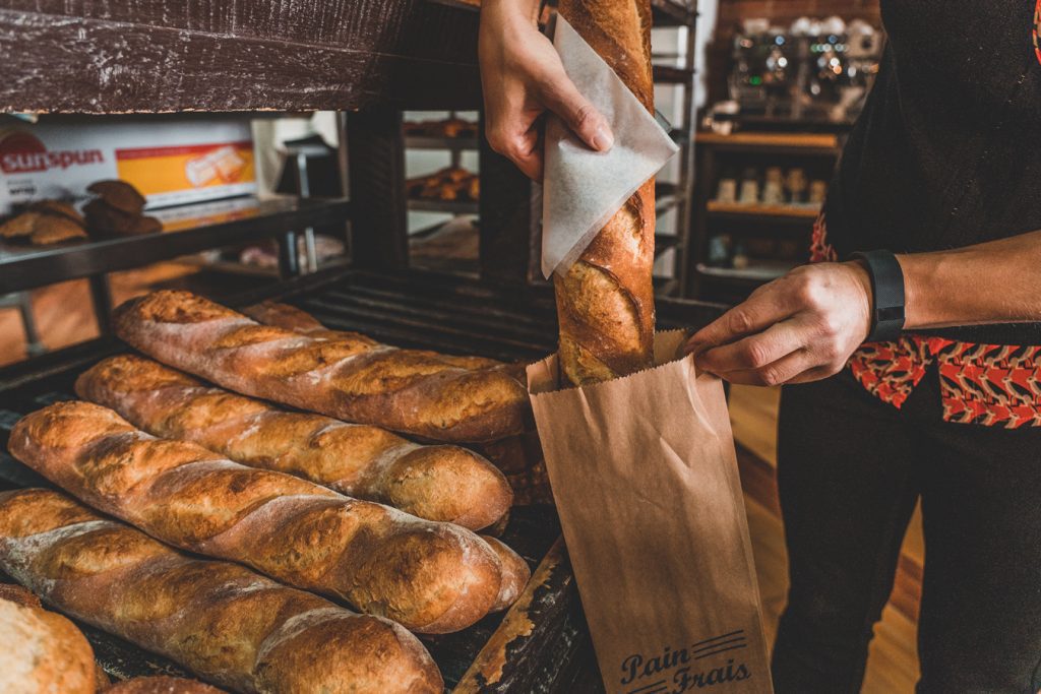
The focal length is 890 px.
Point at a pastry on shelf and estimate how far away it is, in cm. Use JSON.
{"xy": [118, 211], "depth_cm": 133.2}
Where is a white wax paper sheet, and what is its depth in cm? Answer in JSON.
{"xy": [589, 169], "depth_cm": 67.6}
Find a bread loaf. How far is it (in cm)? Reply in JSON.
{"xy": [266, 518], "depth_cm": 69.6}
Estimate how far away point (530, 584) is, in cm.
68.6
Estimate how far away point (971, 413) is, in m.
0.786
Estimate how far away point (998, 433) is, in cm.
78.4
